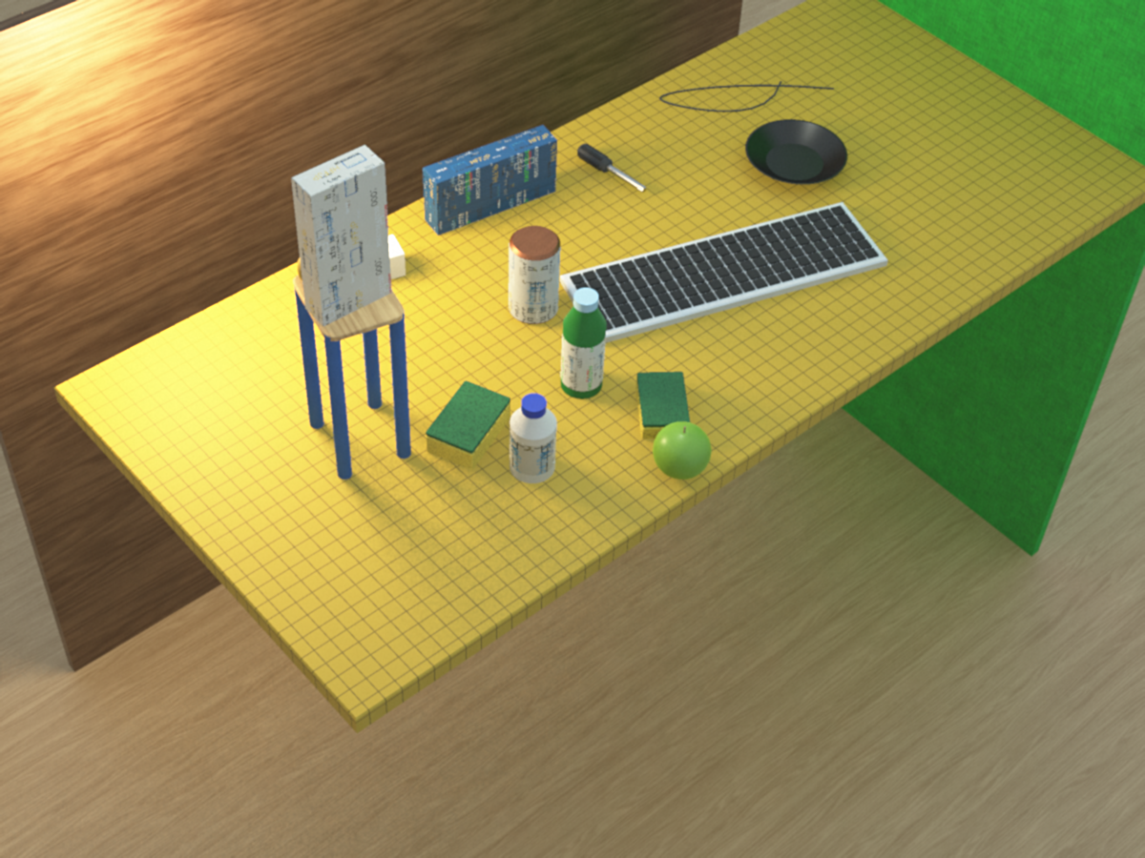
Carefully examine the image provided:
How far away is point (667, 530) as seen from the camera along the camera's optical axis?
3.258m

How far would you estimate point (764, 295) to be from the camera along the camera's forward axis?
2379 millimetres

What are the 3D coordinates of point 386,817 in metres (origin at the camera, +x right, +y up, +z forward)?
(-0.298, -0.625, 2.842)

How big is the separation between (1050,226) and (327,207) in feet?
3.734

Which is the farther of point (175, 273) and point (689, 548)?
point (689, 548)

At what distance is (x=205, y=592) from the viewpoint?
10.247ft

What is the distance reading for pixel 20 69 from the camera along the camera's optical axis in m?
2.203

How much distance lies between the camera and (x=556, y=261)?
7.464ft

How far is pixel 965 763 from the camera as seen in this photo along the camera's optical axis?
2947 millimetres

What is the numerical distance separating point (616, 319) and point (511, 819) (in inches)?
37.16

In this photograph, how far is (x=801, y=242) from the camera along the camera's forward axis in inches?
96.16

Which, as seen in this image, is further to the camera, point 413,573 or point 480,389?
point 480,389

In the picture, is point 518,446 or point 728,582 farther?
point 728,582

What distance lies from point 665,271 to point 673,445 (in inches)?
14.16

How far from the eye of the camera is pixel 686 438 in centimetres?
212.7

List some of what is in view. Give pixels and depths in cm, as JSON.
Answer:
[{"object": "bottle", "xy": [583, 347], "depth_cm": 218.3}, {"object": "can", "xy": [533, 275], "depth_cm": 227.0}]

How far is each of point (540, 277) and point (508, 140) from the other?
0.272m

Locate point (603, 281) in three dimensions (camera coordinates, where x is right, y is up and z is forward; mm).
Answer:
(42, 198, 2376)
